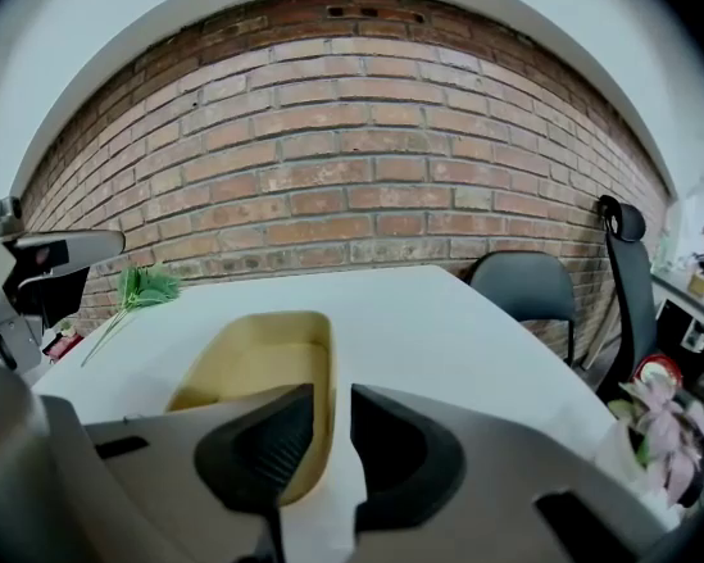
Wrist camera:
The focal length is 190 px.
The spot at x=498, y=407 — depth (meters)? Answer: 0.128
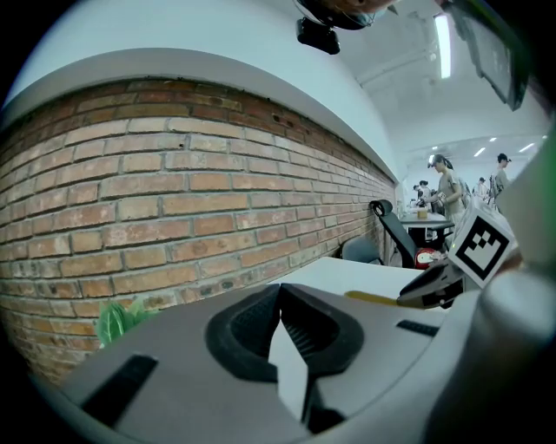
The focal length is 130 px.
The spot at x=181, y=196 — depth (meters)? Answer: 0.278
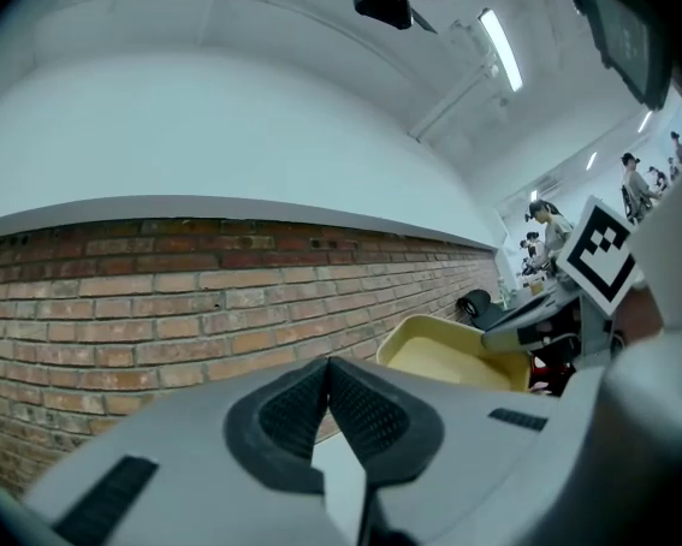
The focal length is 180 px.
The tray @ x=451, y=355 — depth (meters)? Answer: 0.212
